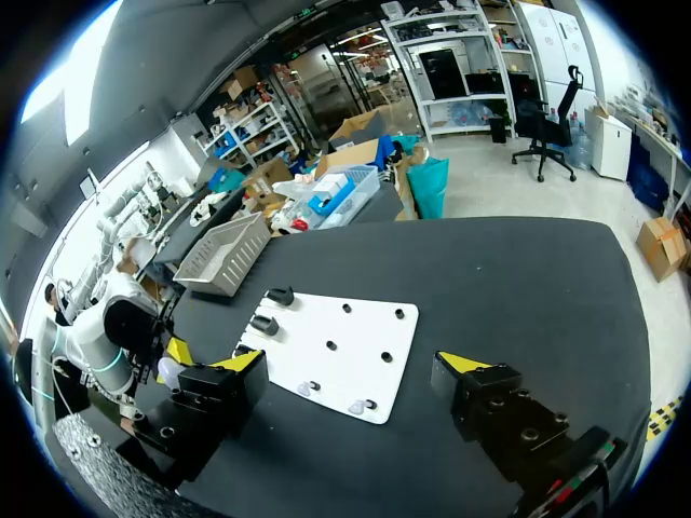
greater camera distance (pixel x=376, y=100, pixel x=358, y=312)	Pixel x=376, y=100.
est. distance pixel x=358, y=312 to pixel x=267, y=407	20.1 cm.
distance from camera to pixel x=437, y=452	16.7 cm.
